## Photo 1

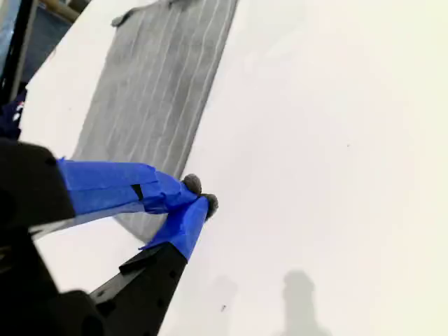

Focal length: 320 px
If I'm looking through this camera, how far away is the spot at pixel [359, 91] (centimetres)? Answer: 21.8
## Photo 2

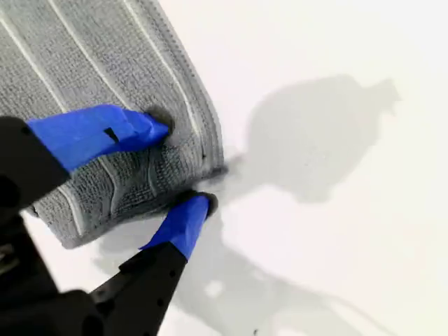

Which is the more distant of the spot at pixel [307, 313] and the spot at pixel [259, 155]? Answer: spot at pixel [307, 313]
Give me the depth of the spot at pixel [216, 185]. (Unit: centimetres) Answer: 17.7
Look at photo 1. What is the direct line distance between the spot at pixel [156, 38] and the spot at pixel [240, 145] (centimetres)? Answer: 20.3
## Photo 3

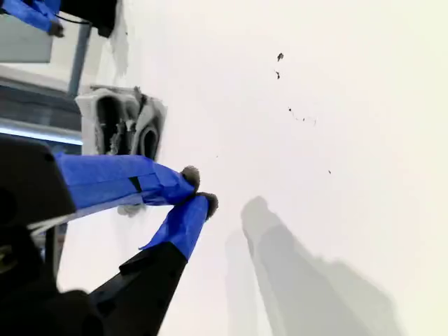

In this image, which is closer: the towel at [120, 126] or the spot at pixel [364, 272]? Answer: spot at pixel [364, 272]
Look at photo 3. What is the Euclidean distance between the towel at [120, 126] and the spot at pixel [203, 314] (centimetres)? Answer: 20.7
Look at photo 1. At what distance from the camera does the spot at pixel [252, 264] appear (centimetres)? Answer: 25.3
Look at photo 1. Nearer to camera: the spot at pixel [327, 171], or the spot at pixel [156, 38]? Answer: spot at pixel [327, 171]
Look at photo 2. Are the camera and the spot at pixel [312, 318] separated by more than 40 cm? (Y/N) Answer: N
